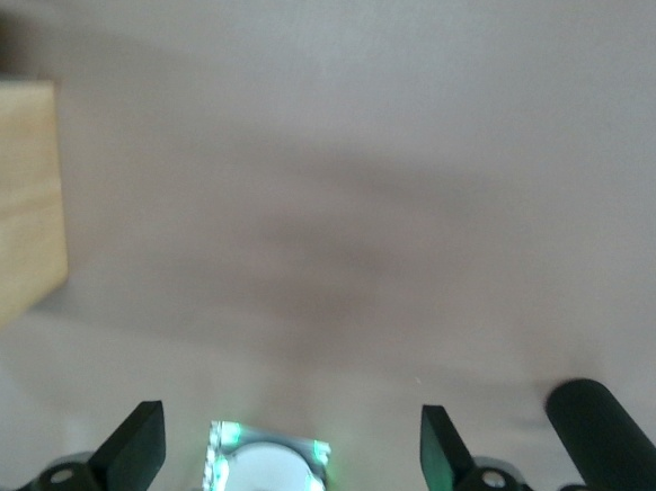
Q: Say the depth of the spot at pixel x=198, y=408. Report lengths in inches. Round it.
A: 26 inches
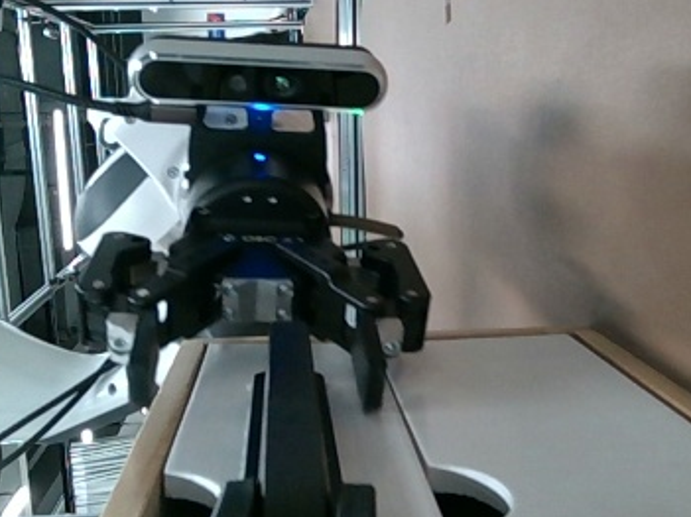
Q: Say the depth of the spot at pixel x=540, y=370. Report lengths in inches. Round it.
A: 13 inches
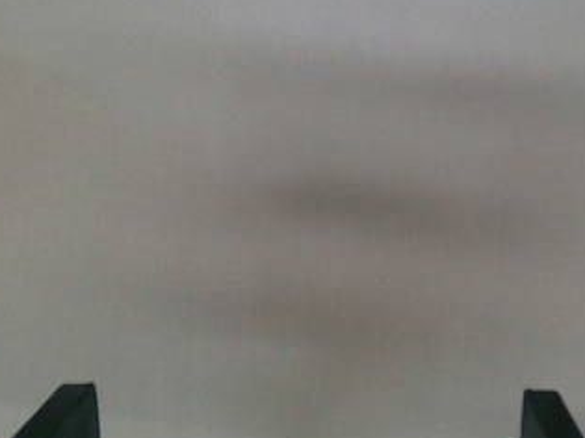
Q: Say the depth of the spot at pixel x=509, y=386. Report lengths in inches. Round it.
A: 23 inches
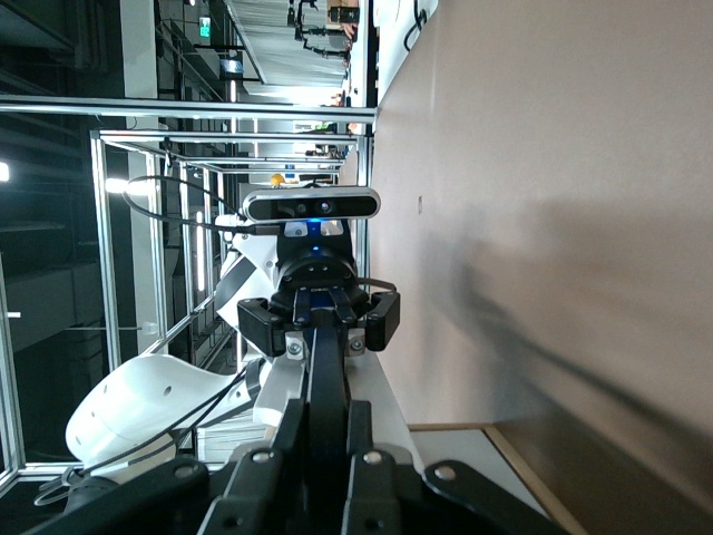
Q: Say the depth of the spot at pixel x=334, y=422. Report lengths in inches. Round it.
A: 6 inches
